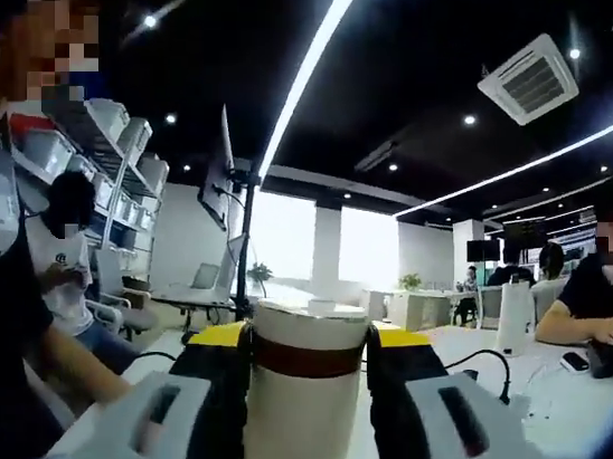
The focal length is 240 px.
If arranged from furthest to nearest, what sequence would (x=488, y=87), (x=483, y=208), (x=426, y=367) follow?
(x=483, y=208)
(x=488, y=87)
(x=426, y=367)

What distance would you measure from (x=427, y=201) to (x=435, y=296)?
257.3 cm

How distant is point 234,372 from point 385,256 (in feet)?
19.073

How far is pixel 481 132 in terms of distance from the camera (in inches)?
93.72

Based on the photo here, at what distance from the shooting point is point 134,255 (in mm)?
2338

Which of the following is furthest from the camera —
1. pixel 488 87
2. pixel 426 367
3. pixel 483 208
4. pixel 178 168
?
pixel 483 208

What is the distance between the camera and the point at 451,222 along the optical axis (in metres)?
5.986

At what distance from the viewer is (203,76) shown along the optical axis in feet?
6.936

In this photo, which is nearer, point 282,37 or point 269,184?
point 282,37

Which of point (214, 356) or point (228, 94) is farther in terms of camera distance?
point (228, 94)

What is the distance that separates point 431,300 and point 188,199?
4.913 meters

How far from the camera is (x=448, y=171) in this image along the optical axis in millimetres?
3633

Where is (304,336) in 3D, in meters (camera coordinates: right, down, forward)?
(-0.001, 0.045, 0.091)

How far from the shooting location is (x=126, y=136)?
1.723m

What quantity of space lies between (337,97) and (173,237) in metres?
3.800

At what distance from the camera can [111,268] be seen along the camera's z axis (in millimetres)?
1522

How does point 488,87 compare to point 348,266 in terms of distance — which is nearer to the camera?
point 488,87

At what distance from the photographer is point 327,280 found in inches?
194.21

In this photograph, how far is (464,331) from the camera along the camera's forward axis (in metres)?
0.779

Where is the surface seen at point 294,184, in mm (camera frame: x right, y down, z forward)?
(-256, -981, 5111)

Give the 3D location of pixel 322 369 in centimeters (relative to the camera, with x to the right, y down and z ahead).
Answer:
(0.7, 6.1, 8.9)

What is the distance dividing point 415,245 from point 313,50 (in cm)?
544.7

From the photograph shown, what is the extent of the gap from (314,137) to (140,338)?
3513 millimetres
